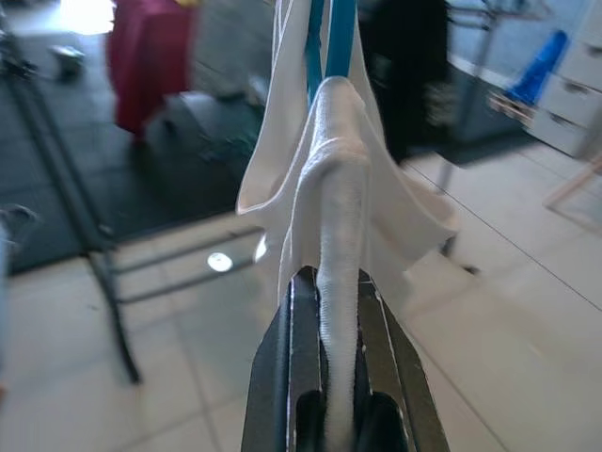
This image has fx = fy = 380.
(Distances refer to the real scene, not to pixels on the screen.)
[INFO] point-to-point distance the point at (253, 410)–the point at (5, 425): 104.7 cm
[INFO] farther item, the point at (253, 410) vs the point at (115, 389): the point at (115, 389)
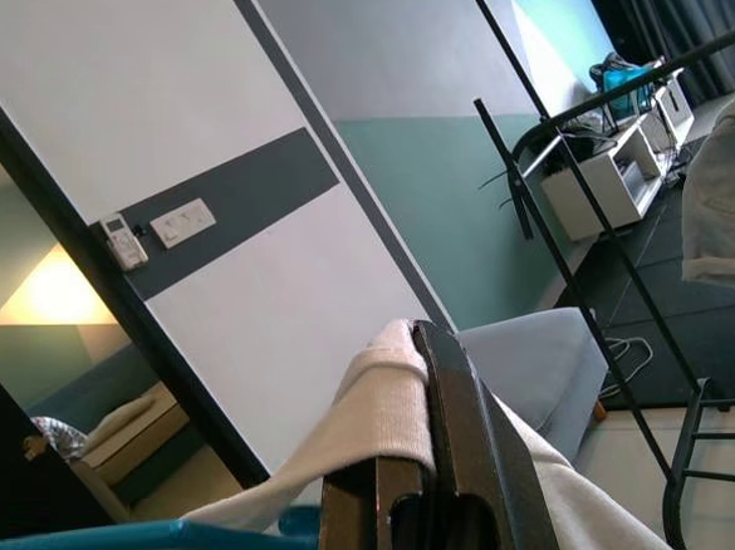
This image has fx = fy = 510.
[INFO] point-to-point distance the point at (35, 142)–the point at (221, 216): 41.9 cm
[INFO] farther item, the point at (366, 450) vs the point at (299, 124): the point at (299, 124)
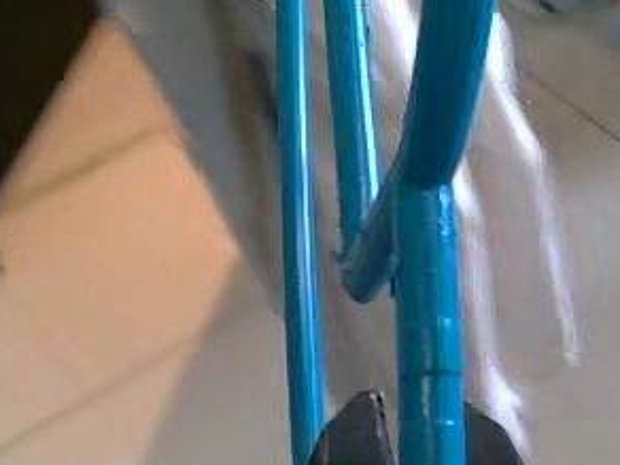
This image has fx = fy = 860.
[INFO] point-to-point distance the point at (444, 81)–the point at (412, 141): 0.8 cm
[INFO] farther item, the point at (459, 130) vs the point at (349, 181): the point at (349, 181)
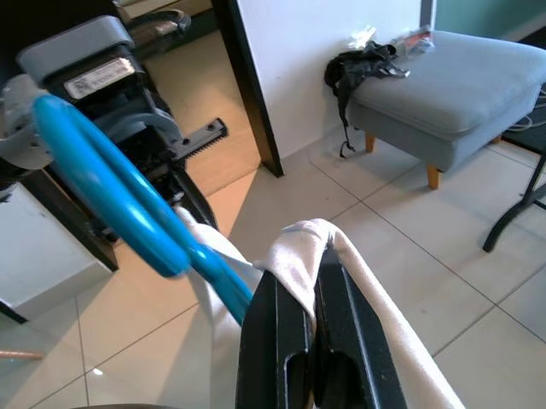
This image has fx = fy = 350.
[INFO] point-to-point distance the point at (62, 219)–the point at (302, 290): 121.2 cm
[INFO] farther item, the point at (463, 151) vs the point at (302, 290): the point at (463, 151)
